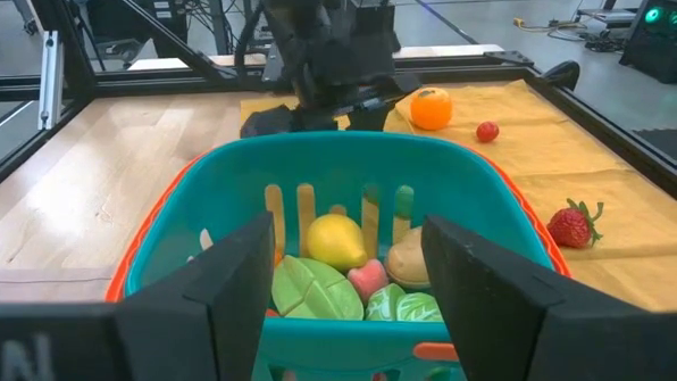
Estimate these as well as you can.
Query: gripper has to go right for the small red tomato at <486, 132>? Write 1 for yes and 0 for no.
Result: 1
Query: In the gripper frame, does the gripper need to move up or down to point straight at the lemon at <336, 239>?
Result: down
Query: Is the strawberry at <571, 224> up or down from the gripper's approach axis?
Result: down
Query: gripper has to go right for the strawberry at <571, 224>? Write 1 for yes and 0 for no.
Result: 1
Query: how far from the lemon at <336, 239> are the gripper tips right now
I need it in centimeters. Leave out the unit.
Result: 17.0
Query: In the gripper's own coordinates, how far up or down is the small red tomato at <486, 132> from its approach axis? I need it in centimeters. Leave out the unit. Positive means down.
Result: 5.0
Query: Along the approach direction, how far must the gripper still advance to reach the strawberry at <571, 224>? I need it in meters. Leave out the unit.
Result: 0.177
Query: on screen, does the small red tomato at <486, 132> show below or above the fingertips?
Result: above
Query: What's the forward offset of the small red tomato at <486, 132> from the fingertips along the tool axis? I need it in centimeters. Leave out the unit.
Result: 33.6
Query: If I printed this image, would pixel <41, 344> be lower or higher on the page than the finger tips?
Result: lower
